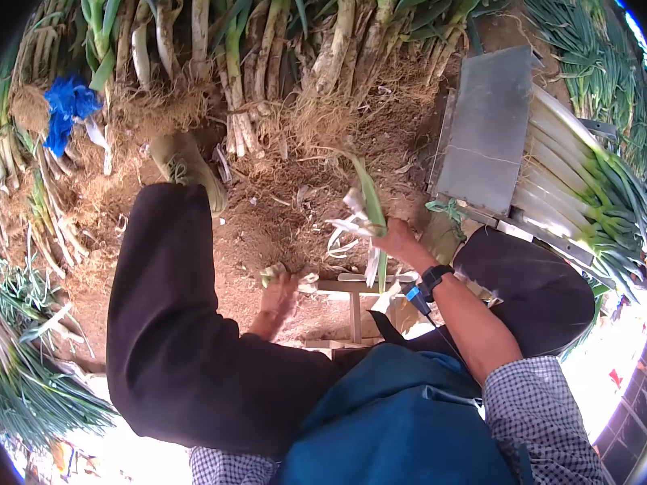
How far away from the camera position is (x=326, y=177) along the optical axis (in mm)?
539

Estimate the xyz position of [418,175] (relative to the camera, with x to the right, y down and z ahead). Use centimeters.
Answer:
(24.5, -17.5, 59.3)

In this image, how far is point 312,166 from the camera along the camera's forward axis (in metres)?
0.524

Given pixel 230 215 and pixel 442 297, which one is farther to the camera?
pixel 230 215

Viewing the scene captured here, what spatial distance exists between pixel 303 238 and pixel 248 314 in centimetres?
26.7

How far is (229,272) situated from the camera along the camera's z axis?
22.96 inches

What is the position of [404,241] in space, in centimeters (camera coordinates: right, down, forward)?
(15.7, -0.2, 46.4)

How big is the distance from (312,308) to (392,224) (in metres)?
0.335

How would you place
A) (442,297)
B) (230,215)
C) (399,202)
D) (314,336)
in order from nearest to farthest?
(442,297) → (230,215) → (399,202) → (314,336)

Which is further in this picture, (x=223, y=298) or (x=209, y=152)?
(x=223, y=298)

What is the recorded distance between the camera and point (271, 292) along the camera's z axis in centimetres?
53.5

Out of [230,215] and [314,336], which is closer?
[230,215]

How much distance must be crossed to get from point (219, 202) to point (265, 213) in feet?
0.363

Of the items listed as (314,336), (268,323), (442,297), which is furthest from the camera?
(314,336)

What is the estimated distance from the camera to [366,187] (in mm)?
505

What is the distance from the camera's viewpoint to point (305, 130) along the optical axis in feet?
1.348

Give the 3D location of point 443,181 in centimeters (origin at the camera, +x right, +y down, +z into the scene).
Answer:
(21.2, -11.0, 39.7)

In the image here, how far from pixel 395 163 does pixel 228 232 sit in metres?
0.429

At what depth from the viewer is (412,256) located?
0.448 m

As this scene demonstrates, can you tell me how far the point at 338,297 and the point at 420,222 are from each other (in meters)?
0.311

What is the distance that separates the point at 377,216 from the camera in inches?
19.85

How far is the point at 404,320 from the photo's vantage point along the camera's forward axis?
78.3 cm

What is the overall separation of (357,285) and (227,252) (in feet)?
1.127
